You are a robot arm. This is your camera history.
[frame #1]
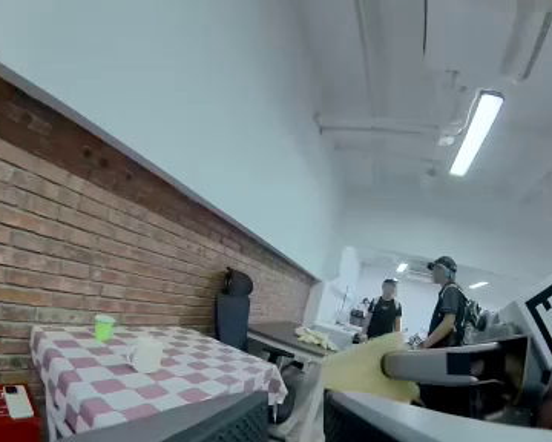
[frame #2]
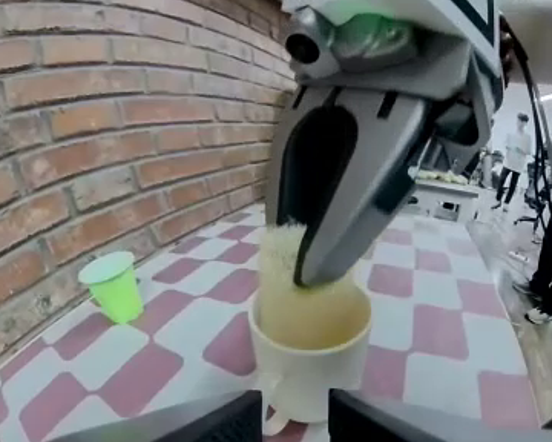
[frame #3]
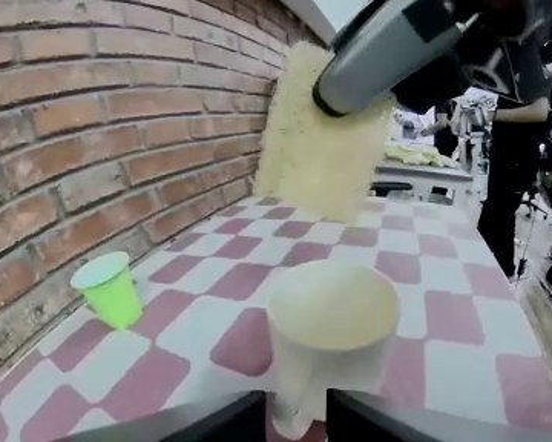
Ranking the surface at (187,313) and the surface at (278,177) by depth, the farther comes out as the surface at (187,313).
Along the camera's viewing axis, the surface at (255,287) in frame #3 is 1 foot out.
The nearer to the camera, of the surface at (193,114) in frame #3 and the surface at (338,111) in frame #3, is the surface at (338,111) in frame #3.
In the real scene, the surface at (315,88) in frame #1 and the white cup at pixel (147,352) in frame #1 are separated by 8 feet, point to point.
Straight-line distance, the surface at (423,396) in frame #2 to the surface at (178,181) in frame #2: 2 feet.
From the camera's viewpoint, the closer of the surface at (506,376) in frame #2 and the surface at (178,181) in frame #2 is the surface at (506,376) in frame #2.
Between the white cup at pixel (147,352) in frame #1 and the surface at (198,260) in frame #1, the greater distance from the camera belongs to the surface at (198,260) in frame #1.
